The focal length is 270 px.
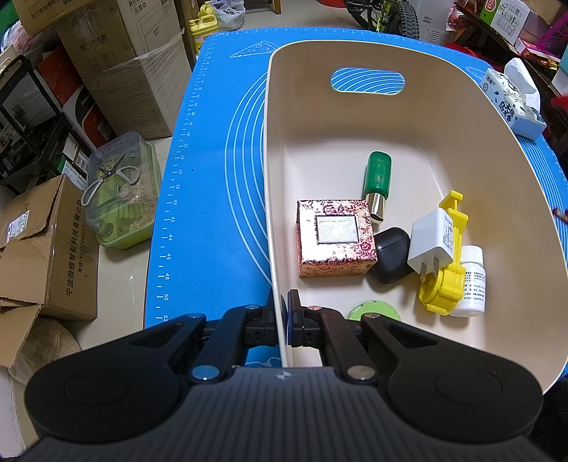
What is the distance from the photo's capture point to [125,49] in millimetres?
522

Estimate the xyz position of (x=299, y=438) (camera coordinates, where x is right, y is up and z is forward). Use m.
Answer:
(0.002, -0.038, 0.039)

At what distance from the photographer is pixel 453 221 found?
0.670 ft

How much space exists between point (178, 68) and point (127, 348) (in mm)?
1086

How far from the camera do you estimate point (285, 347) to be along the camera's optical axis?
9.8 cm

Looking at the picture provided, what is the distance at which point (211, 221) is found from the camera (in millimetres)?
250

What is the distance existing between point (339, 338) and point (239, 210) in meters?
0.194

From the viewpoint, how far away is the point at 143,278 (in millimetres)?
683

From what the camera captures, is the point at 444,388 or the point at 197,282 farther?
the point at 197,282

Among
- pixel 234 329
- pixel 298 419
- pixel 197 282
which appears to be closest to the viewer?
pixel 298 419

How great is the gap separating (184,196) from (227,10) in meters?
1.583

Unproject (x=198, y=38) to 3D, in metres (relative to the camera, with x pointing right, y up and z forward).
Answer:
(-0.433, 0.959, 1.002)

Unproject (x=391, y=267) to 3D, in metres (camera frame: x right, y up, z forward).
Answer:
(0.086, -0.029, 0.204)

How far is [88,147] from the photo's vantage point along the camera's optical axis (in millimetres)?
739

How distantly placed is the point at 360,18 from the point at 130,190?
1.597 m

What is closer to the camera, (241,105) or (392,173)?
(392,173)

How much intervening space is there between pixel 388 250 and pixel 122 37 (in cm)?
82.7

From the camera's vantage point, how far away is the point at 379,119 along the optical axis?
0.268 meters

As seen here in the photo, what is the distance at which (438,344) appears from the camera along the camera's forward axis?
0.210 ft

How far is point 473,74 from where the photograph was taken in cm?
38.7

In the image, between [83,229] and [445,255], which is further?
[83,229]

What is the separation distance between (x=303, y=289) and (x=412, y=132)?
223 millimetres

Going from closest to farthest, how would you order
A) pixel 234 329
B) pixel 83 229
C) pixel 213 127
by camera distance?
pixel 234 329
pixel 213 127
pixel 83 229
